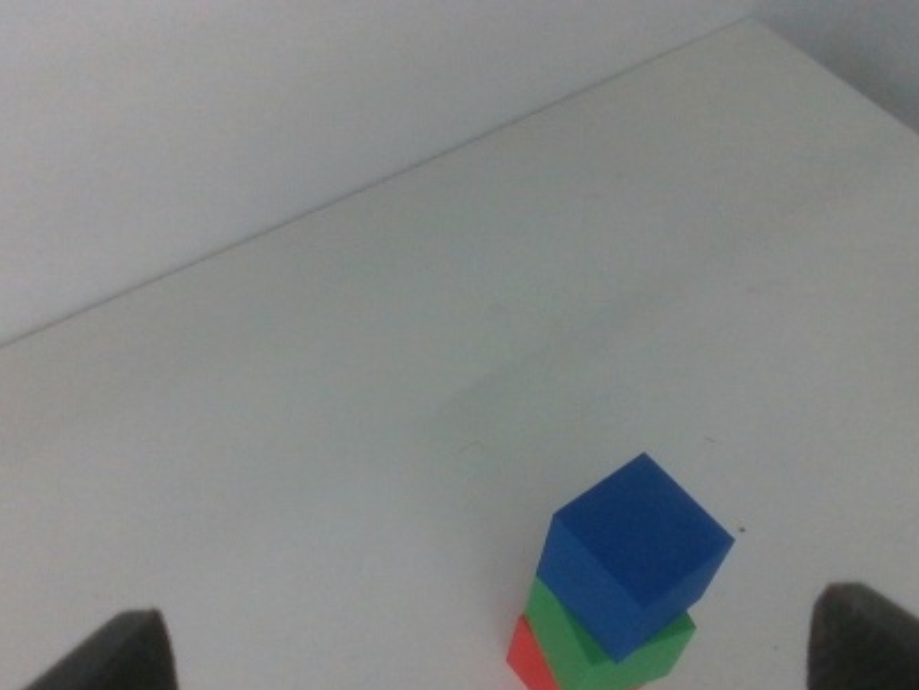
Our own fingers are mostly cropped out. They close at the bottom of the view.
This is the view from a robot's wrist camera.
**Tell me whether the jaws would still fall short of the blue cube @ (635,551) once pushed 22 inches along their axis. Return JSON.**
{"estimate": false}

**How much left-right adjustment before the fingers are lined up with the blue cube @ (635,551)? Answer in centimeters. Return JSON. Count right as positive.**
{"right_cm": 5.8}

